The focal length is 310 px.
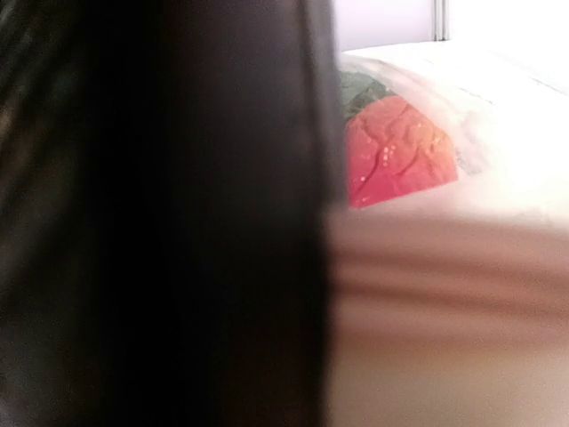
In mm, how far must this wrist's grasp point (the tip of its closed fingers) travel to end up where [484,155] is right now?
258

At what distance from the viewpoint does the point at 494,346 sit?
127 millimetres

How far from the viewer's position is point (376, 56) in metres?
0.463

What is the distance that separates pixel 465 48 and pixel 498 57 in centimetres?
7.0

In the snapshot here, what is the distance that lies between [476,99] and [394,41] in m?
0.350

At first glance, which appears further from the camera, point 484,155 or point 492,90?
point 492,90

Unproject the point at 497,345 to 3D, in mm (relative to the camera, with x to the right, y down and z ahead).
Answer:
(121, 73, 127)

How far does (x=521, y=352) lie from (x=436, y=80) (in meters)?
0.368

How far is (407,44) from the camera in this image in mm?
505

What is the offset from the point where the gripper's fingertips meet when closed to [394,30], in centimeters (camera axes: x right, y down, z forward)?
(25.3, -44.4, 46.2)

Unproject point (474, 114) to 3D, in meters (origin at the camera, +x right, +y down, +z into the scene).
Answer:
(0.224, -0.110, 0.288)

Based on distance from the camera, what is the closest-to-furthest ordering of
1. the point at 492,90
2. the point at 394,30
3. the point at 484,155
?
the point at 484,155 → the point at 492,90 → the point at 394,30

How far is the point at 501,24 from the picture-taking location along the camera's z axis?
1.288ft

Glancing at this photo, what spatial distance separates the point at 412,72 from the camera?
1.283 ft

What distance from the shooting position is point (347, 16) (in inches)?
20.56

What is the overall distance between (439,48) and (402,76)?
191mm

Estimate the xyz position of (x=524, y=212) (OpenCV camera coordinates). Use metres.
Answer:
(0.189, 0.001, 0.181)

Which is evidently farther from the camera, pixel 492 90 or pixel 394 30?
pixel 394 30

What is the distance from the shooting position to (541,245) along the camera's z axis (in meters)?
0.158

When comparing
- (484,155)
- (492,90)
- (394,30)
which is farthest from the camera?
(394,30)

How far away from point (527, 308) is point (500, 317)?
0.022 m

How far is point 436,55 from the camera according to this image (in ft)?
1.446

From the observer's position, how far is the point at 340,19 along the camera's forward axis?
523 millimetres

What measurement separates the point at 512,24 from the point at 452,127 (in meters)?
0.363
